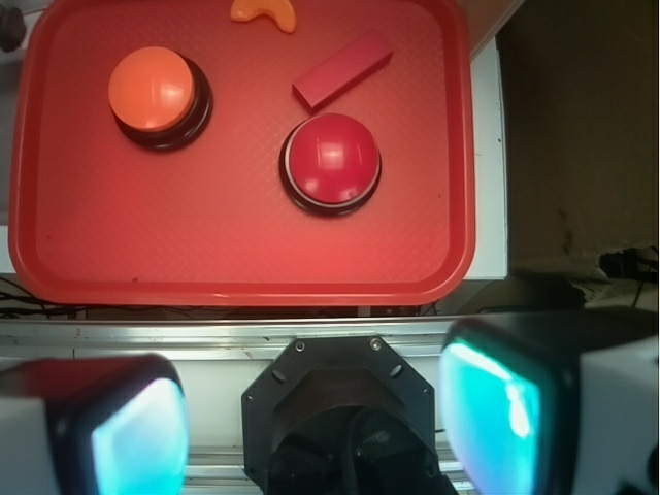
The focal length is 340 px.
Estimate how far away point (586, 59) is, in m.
0.257
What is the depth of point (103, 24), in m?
0.298
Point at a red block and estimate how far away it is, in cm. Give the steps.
Pixel: (341, 70)
Edges: (300, 99), (386, 41)
Apparent size = √((386 - 300)² + (99 - 41)²) = 104 px
Physical size ≈ 9.3 cm
Depth = focal length · physical size / apparent size = 340 · 9.3 / 104 = 30.4 cm
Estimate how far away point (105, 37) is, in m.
0.298
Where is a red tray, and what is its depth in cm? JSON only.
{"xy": [455, 207], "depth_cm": 29.8}
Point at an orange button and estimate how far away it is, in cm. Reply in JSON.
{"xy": [155, 92], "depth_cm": 26.2}
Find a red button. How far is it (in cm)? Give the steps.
Pixel: (333, 161)
Edges: (323, 115), (340, 212)
Apparent size = √((340 - 323)² + (212 - 115)²) = 98 px
Physical size ≈ 7.8 cm
Depth = focal length · physical size / apparent size = 340 · 7.8 / 98 = 27.1 cm
